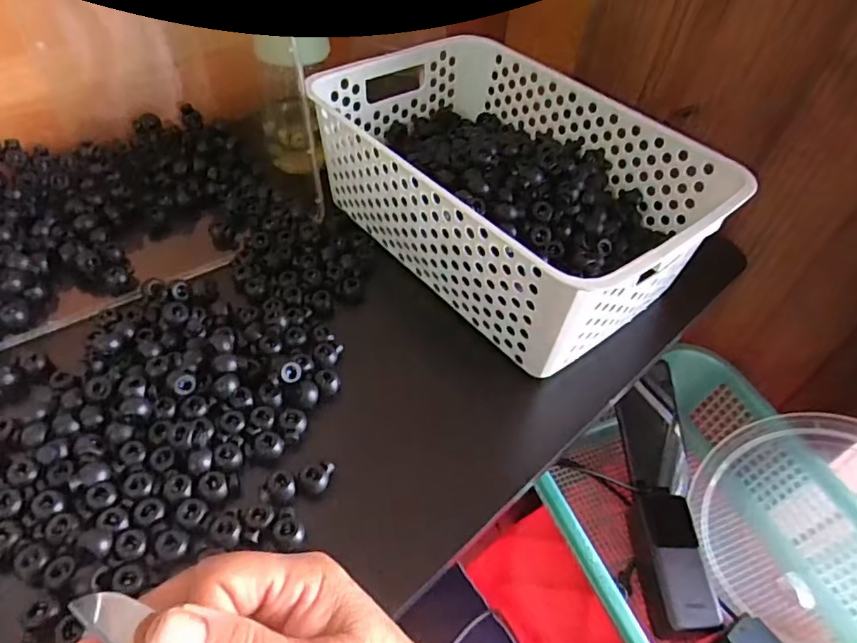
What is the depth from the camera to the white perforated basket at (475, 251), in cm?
45.9
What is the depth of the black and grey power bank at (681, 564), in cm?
56.9
